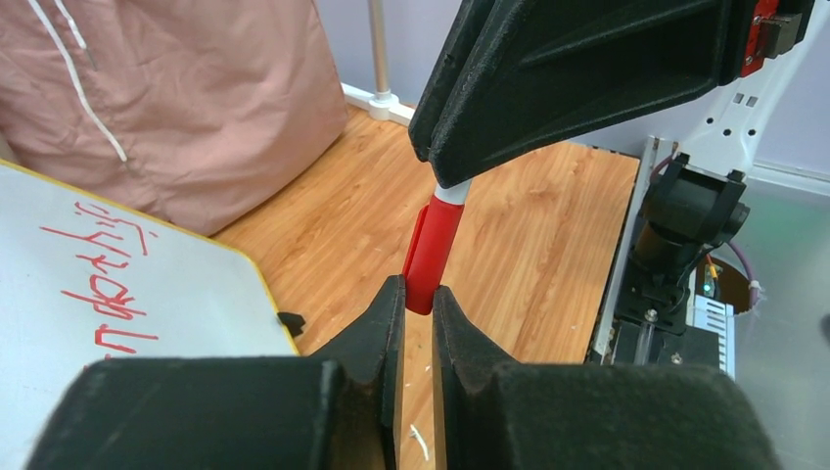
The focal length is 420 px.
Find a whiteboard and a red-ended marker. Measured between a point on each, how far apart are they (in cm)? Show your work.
Whiteboard: at (122, 288), depth ≈ 30.6 cm
Red-ended marker: at (439, 215), depth ≈ 13.0 cm
Difference in the image plane ≈ 22.9 cm
Depth difference = 30.6 - 13.0 = 17.6 cm
Distance = √(difference in the image plane² + depth difference²) = √(22.9² + 17.6²) = 28.9 cm
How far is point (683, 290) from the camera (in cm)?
47.3
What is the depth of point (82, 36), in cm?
37.6
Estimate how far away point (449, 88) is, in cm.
11.9
